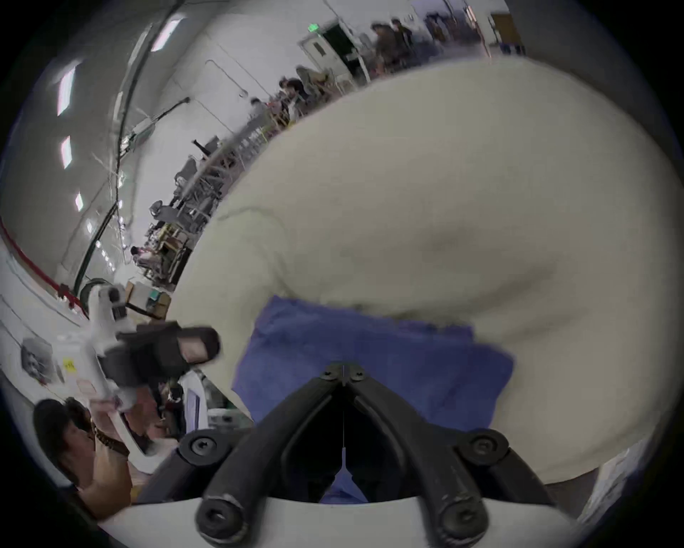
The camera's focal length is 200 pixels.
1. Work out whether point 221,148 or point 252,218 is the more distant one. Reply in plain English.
Point 221,148 sits farther back.
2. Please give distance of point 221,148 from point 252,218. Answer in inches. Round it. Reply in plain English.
It comes to 38 inches.
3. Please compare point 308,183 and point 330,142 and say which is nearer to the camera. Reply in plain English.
Going with point 308,183.
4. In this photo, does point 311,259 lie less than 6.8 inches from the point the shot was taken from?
Nope
